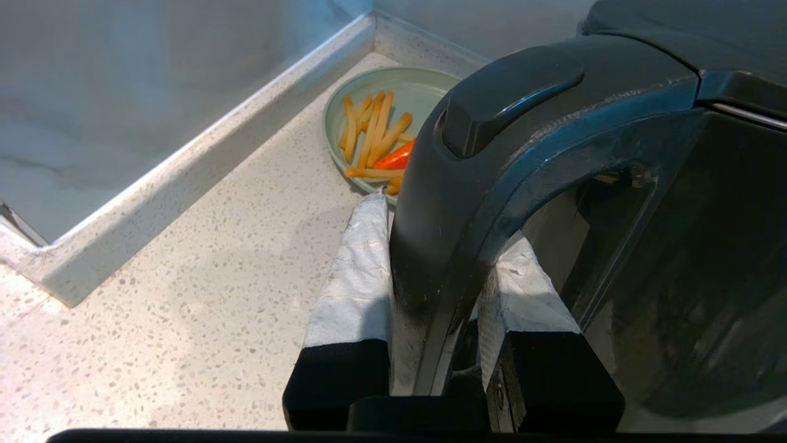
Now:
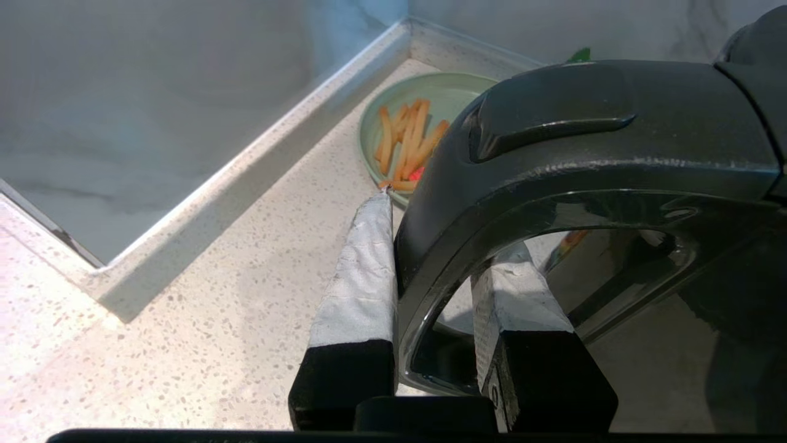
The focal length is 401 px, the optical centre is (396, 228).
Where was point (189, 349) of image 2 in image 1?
[143, 334]
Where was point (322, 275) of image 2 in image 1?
[285, 259]
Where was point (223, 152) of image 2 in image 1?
[183, 131]
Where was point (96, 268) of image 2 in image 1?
[38, 247]
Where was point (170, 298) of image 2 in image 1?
[121, 281]
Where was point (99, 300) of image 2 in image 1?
[42, 281]
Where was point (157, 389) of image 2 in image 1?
[107, 375]
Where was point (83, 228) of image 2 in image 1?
[27, 202]
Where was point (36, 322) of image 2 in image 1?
out of view
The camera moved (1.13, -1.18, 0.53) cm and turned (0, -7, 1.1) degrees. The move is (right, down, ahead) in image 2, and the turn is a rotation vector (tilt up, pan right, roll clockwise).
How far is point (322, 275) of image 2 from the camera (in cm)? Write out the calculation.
Same point in image 1: (285, 259)
Lens distortion: small
Corrected for the turn = (285, 259) rotated by (0, 7, -1.1) degrees = (337, 260)
Shift in x = 337 - 322 = 15 px
Pixels from centre = 337 - 396 = -59 px
Depth = (focal length · move right - pixels from centre · move ahead) / shift = (401 · 1.13 - (-59) · 0.53) / 15 = (453.13 - (-31.27)) / 15 = 484.4 / 15 = 32.3 cm
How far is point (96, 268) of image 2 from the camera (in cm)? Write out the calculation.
Same point in image 1: (38, 247)
Lens distortion: small
Corrected for the turn = (38, 247) rotated by (0, 7, -1.1) degrees = (118, 251)
Shift in x = 118 - 96 = 22 px
Pixels from centre = 118 - 396 = -278 px
Depth = (focal length · move right - pixels from centre · move ahead) / shift = (401 · 1.13 - (-278) · 0.53) / 22 = (453.13 - (-147.34)) / 22 = 600.47 / 22 = 27.3 cm
